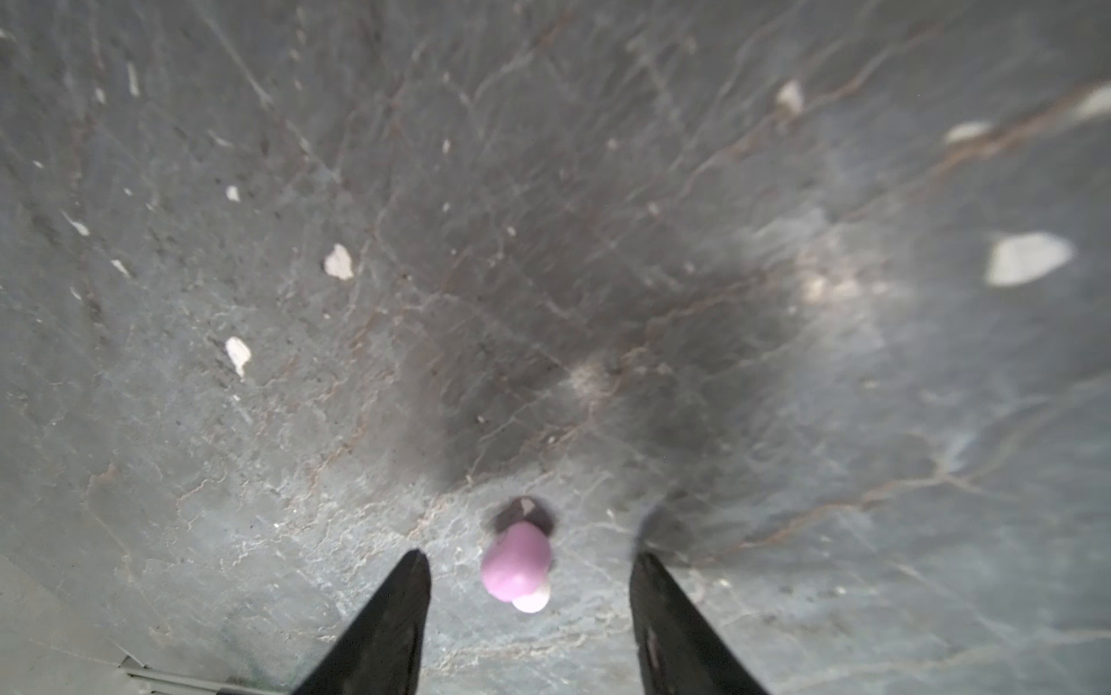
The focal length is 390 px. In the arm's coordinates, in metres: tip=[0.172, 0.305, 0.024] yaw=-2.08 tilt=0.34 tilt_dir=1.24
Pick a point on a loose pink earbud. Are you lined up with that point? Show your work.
Loose pink earbud: pixel (516, 563)
Where the gripper would land: (533, 555)
Offset right in the image ≈ -0.003 m
Offset up in the image ≈ -0.002 m
Image right, in the arm's axes = (cos(yaw), sin(yaw)) = (cos(-2.08), sin(-2.08)) = (-0.487, -0.873)
Image up, in the arm's axes = (-sin(yaw), cos(yaw)) = (0.873, -0.487)
Move = offset right · image right + offset up · image up = -0.003 · (-0.487, -0.873) + (-0.002) · (0.873, -0.487) = (0.000, 0.004) m
Target = tip + move = (0.172, 0.305) + (0.000, 0.004) = (0.172, 0.309) m
Distance to move = √(0.000² + 0.004²) = 0.004 m
Lined up (within 0.02 m)? 0.004 < 0.02, so yes
